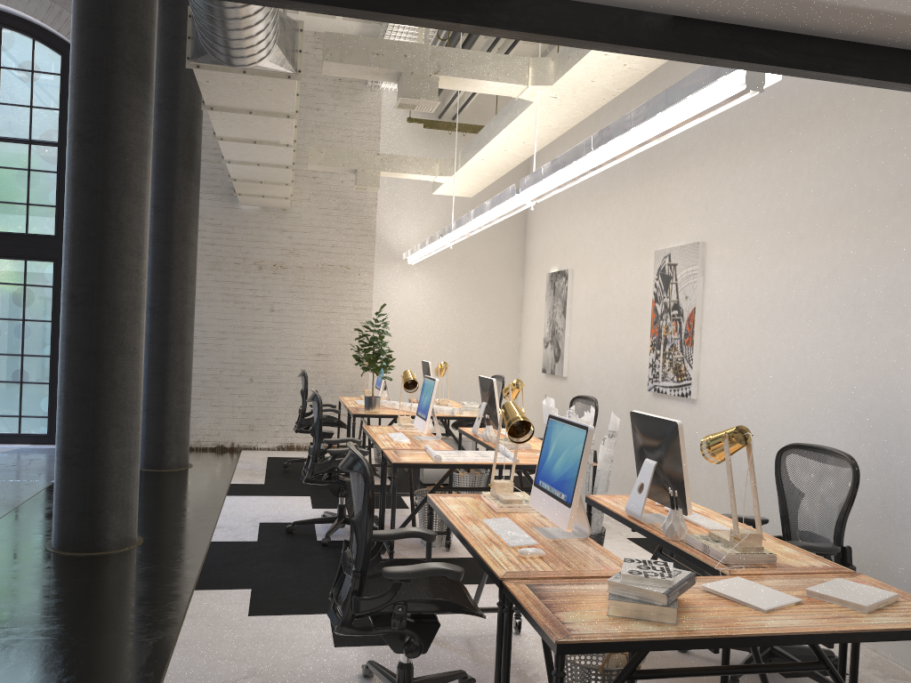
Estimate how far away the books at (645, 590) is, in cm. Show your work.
Endpoints: (607, 589), (695, 582)
Physical size ≈ 27.5 cm
Apparent size = sqrt((695 - 607)^2 + (589 - 582)^2) = 88 px
Focal length ≈ 790 px
Depth = focal length * physical size / apparent size = 790 * 27.5 / 88 = 246.9 cm
